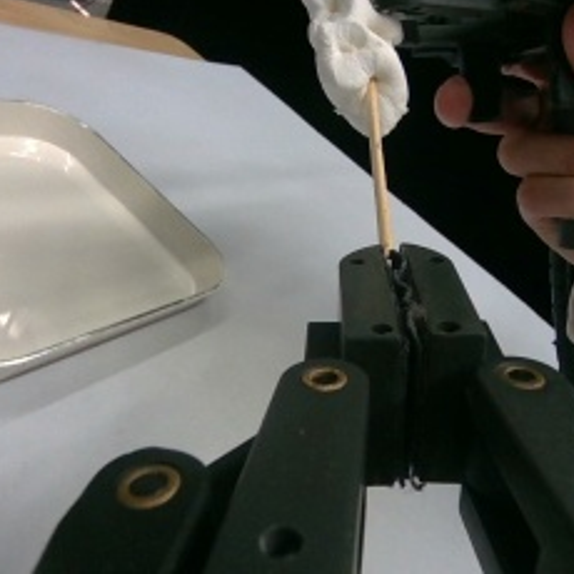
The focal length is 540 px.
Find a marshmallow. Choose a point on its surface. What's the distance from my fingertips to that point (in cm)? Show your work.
Where the fingertips would meet: pixel (385, 310), depth ~ 11.4 cm
Marshmallow: pixel (355, 33), depth ~ 14.7 cm
Ahead = object depth - fingertip depth = 14.7 - 11.4 = 3.3 cm
Right of the fingertips ~ -0.5 cm
Down from the fingertips ~ -7.3 cm
Total distance = sqrt(ahead**2 + right**2 + down**2) = sqrt(3.3**2 + (-0.5)**2 + (-7.3)**2) = 8.0 cm
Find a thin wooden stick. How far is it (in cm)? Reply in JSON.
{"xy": [373, 93], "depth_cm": 14.1}
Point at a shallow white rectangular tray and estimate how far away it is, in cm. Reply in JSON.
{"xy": [3, 248], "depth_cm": 22.7}
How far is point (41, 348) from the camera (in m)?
0.20
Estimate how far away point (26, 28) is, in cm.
43.9
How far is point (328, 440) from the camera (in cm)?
6.2
